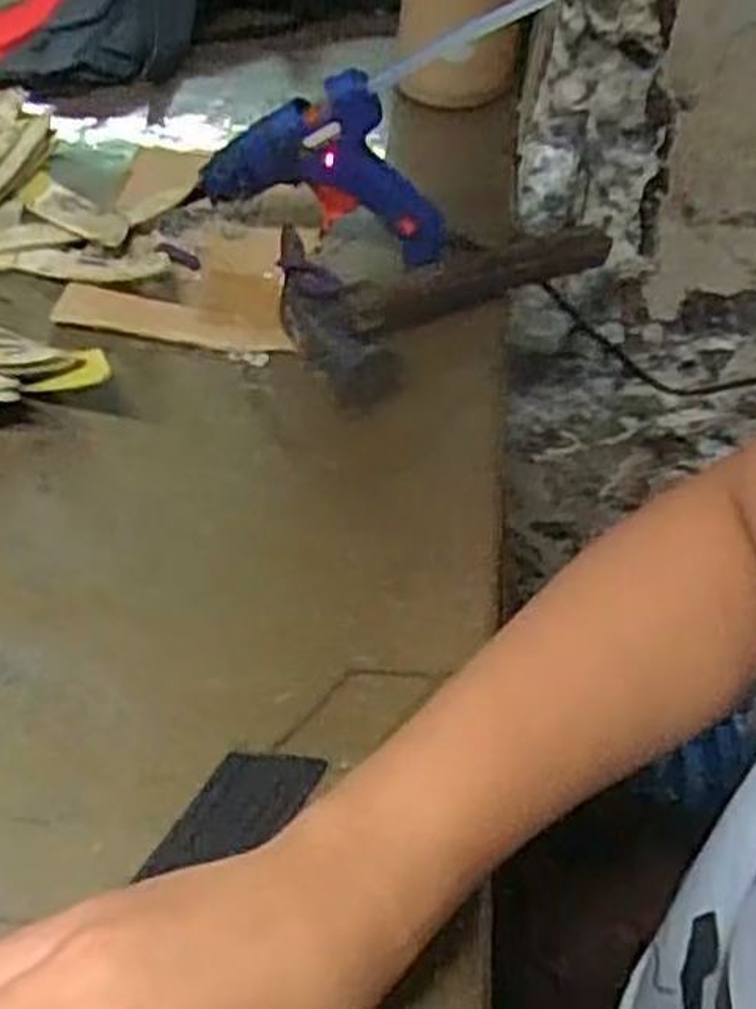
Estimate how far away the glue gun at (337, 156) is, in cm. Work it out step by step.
Edge pixels: (329, 76), (433, 262)
Actual span ≈ 10.9 cm
Apparent span = √((433 - 329)² + (262 - 76)²) = 213 px
Focal length ≈ 1030 px
Distance from the camera = focal length × actual span / apparent span = 1030 × 10.9 / 213 = 52.7 cm
